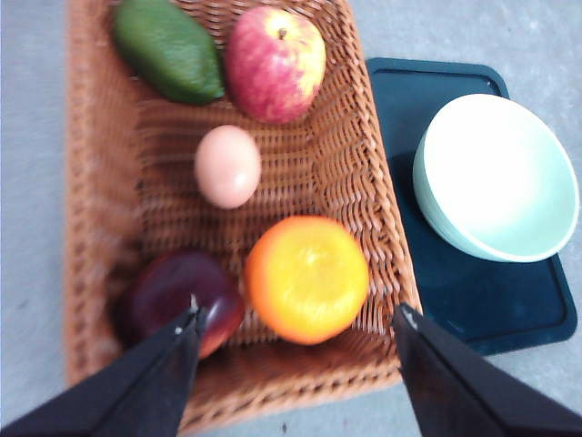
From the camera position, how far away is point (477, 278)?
35.5cm

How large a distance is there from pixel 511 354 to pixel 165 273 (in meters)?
0.286

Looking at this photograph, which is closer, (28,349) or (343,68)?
(28,349)

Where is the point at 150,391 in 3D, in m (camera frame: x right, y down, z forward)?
(-0.033, 0.037, 0.089)

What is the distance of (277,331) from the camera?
248mm

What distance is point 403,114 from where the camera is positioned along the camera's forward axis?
1.261 ft

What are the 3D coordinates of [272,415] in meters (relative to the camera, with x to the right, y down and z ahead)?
(-0.020, 0.132, 0.278)

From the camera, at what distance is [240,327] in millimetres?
276

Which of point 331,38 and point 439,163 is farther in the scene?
point 439,163

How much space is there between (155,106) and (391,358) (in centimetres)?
23.9

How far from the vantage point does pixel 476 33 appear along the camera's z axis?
449 millimetres

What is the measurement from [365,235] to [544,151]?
0.631 feet

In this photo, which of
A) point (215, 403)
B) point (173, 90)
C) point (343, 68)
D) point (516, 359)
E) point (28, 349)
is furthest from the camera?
point (516, 359)

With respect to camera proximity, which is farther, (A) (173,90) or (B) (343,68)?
(B) (343,68)

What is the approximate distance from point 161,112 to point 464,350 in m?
0.276

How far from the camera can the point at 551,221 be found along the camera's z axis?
13.30 inches

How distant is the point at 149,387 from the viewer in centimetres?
8.9

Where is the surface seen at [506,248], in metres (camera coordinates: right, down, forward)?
(0.161, 0.024, 0.328)

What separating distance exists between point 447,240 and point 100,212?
24.5 centimetres

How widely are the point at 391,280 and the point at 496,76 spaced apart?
282 mm

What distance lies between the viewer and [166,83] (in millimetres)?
283

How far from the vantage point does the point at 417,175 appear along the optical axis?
1.046 ft

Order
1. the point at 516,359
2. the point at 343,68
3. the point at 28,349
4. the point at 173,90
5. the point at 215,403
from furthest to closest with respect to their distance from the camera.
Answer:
the point at 516,359 > the point at 343,68 > the point at 173,90 > the point at 28,349 > the point at 215,403
